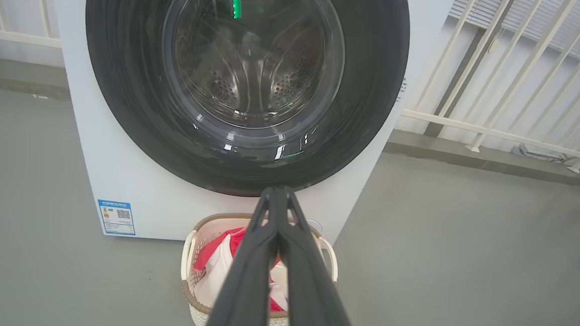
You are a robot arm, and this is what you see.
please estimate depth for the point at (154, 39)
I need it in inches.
14.1 in.
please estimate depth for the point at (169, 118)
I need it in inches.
16.7 in.
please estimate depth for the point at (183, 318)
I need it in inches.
18.7 in.
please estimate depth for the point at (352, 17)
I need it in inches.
15.6 in.
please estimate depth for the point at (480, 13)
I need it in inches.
50.4 in.
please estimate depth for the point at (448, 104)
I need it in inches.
62.0 in.
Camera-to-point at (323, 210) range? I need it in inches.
23.4 in.
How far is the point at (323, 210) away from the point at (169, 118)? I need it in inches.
15.4 in.
